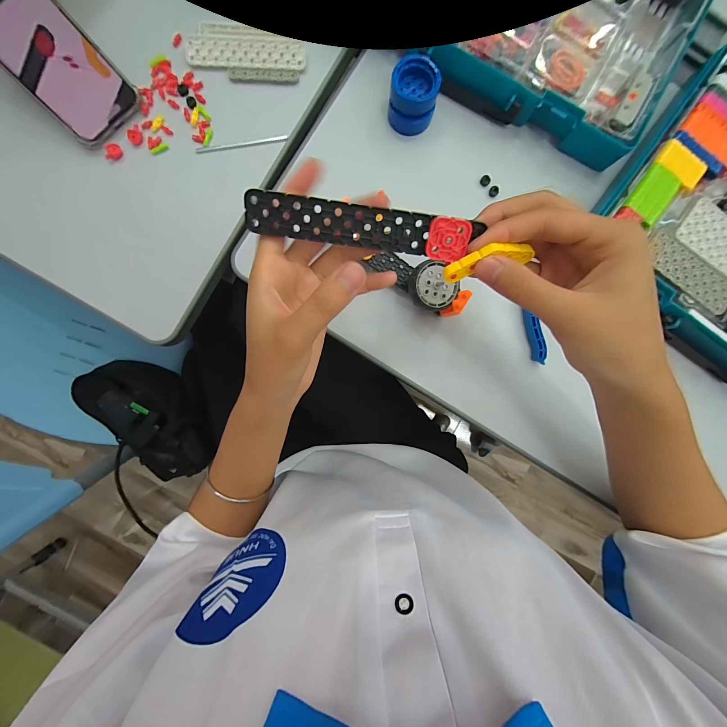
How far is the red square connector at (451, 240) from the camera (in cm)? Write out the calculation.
Opposite edges: (456, 218), (447, 264)
Real span ≈ 2.9 cm
Span in pixels = √((456 - 447)² + (264 - 218)²) = 47 px
Focal length ≈ 320 px
Depth = focal length × real span / span in pixels = 320 × 2.9 / 47 = 19.7 cm
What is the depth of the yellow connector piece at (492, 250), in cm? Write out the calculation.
Opposite edges: (443, 270), (531, 248)
Real span ≈ 5.8 cm
Span in pixels = √((531 - 443)² + (270 - 248)²) = 91 px
Depth = focal length × real span / span in pixels = 320 × 5.8 / 91 = 20.4 cm
